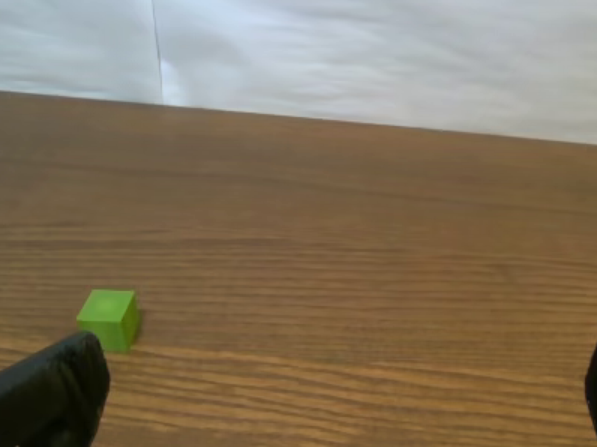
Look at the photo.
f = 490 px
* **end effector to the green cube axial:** 6.1 inches
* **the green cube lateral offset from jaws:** left by 5.8 inches
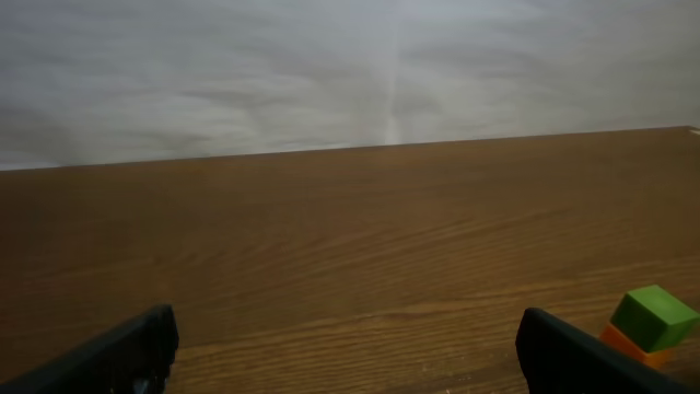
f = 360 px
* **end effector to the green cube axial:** 3.8 inches
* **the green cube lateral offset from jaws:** right by 7.1 inches
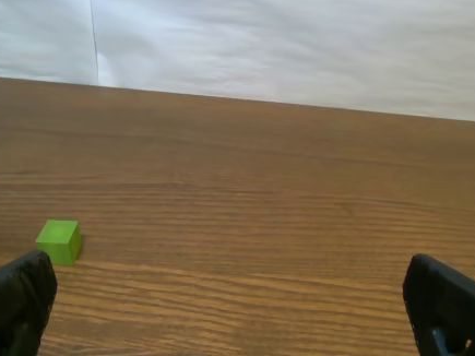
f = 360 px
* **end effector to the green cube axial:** 6.1 inches
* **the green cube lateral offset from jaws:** left by 5.7 inches
